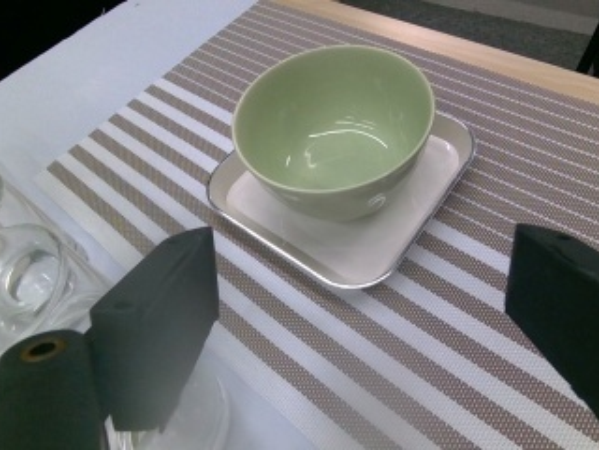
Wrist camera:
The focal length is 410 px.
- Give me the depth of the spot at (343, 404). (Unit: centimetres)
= 21.5
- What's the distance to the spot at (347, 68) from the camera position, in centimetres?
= 27.5
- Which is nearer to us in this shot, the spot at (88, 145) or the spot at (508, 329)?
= spot at (508, 329)
